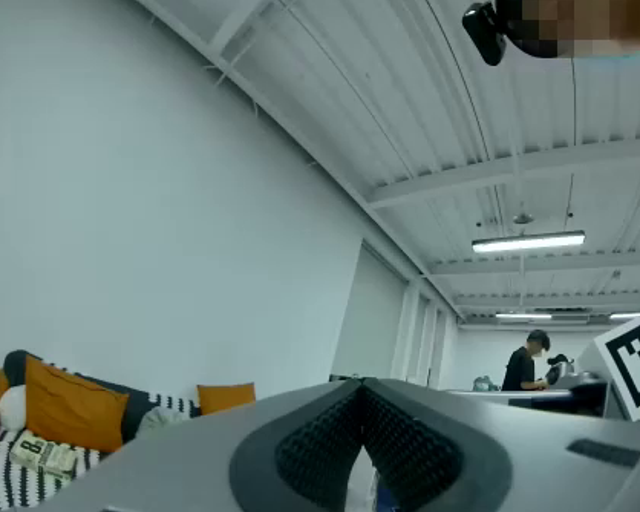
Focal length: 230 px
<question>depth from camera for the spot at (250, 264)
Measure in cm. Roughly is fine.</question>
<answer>163 cm</answer>
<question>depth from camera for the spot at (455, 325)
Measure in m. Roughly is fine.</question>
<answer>4.38 m</answer>
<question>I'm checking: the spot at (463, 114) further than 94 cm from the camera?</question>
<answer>yes</answer>
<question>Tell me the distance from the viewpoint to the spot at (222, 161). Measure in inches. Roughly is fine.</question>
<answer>60 in</answer>
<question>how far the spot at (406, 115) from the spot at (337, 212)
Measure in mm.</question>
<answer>1111 mm</answer>
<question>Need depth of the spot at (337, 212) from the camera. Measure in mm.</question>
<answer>2323 mm</answer>
